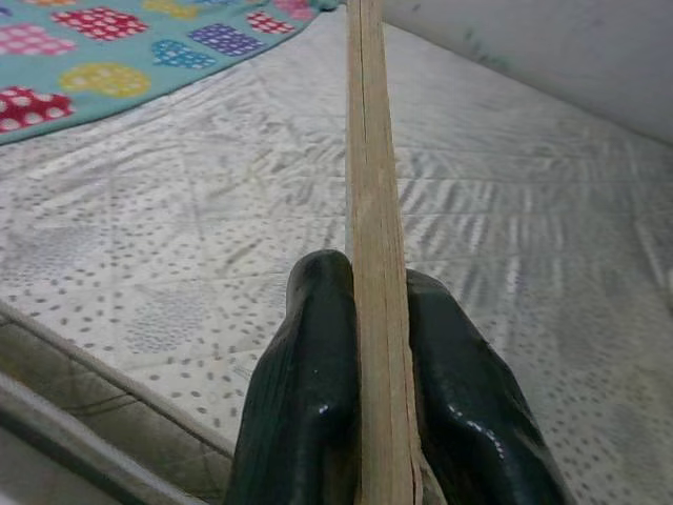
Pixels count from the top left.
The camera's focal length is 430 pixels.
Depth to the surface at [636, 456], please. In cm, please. It's roughly 48 centimetres from the lens.
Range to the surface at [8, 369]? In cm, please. 41 centimetres from the camera.
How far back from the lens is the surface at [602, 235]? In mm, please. The depth is 803 millimetres.
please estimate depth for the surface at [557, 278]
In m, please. Depth: 0.67 metres.
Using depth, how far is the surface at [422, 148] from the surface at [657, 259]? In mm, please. Roughly 489 millimetres.
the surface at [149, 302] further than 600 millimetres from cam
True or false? False.
